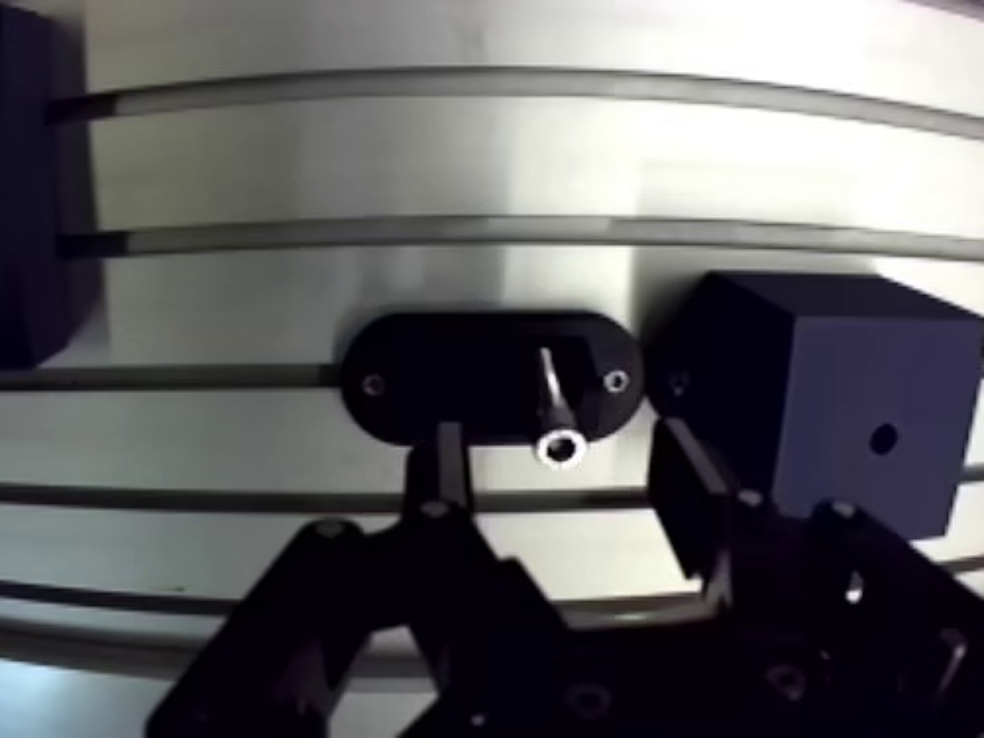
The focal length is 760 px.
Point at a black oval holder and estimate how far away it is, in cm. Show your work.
Position in the image: (446, 373)
Edges: (338, 378), (643, 378)
Span in pixels = 643 − 338 = 305 px
True span ≈ 10.3 cm
Depth = focal length × true span ÷ span in pixels = 760 × 10.3 ÷ 305 = 25.7 cm
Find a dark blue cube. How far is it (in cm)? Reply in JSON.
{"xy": [829, 393], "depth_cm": 18.9}
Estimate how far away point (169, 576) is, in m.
0.288
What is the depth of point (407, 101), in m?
0.234
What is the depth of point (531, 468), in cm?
27.3
